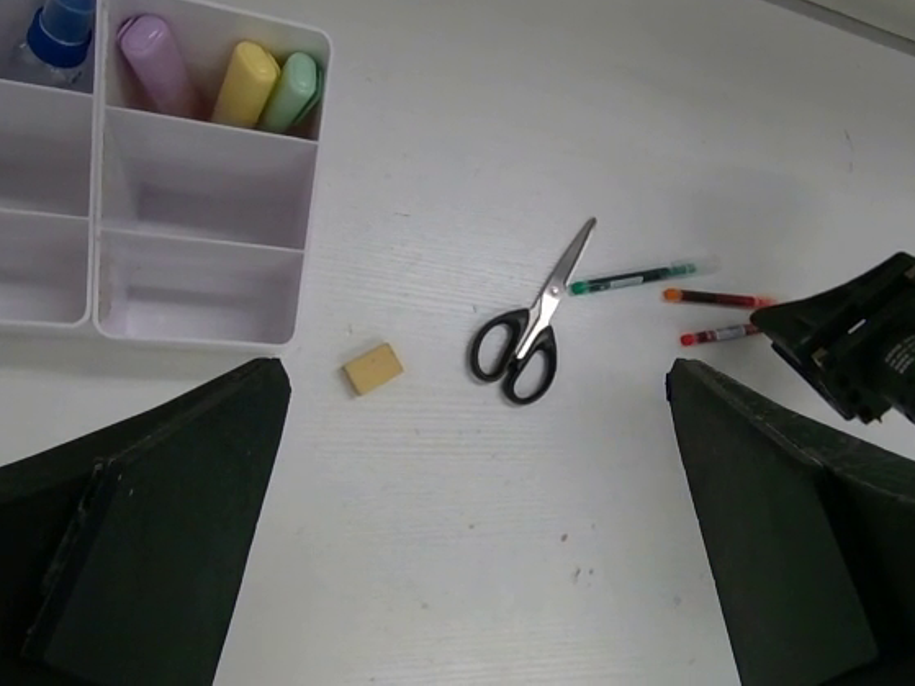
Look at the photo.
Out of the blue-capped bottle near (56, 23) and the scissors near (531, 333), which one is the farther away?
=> scissors
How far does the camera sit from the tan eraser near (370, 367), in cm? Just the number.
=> 41
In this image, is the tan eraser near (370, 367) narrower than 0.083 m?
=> Yes
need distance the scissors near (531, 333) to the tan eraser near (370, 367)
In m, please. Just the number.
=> 0.12
